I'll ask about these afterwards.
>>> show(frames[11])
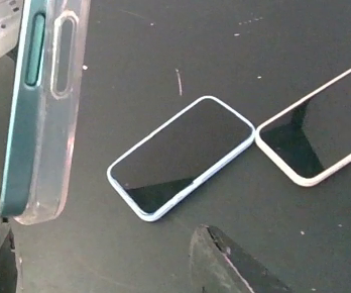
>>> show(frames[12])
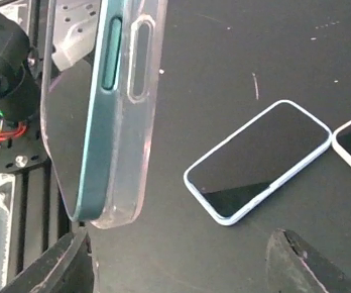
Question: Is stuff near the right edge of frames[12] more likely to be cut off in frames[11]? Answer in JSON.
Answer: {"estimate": "no"}

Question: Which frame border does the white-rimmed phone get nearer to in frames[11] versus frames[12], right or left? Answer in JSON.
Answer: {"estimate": "left"}

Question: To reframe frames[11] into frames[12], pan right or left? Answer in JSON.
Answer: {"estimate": "left"}

